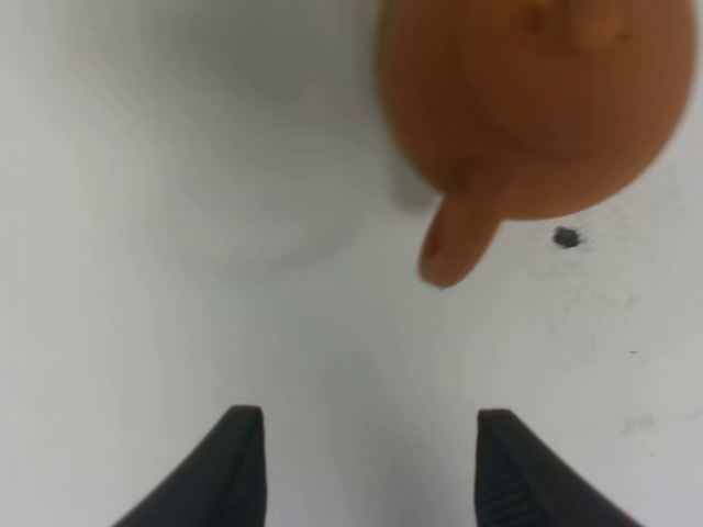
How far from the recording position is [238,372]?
255mm

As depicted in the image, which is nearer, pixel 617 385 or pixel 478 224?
pixel 478 224

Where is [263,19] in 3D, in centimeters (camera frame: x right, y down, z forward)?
(-3.0, -8.4, 23.4)

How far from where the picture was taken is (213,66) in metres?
0.237

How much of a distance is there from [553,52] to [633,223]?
103 mm

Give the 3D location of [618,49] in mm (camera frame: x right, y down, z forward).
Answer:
(66, -51, 165)

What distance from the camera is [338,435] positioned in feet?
0.847

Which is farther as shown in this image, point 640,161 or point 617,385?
point 617,385

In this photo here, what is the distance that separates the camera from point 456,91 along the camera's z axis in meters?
0.176

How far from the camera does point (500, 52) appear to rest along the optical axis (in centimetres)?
16.7

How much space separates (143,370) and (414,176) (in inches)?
4.96

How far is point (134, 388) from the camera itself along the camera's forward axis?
0.257m

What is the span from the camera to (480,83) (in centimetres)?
17.2

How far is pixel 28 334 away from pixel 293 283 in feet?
0.335

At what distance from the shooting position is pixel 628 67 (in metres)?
0.167

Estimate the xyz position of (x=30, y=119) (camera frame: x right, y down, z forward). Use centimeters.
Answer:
(-11.4, -5.1, 24.1)

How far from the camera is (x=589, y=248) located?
246 millimetres

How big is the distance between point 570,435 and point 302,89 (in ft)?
0.537

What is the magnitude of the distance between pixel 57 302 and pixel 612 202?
208 millimetres

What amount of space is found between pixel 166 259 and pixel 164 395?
5.3cm

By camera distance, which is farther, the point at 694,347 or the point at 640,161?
the point at 694,347
